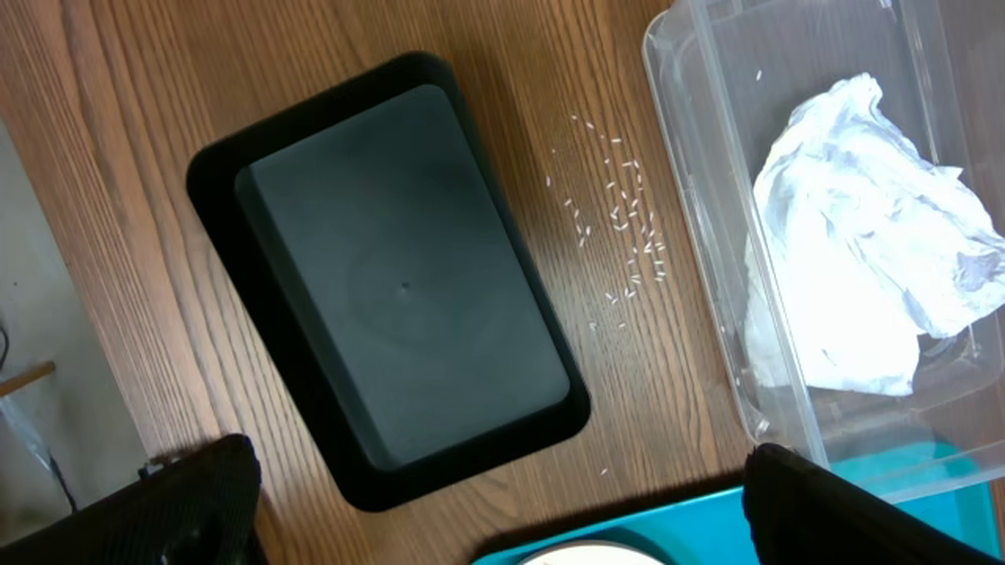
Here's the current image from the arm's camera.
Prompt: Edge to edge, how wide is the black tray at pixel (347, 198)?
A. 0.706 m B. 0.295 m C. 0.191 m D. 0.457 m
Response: C

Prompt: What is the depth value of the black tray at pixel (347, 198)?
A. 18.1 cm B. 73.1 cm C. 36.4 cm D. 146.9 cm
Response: C

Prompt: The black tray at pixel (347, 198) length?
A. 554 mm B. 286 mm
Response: B

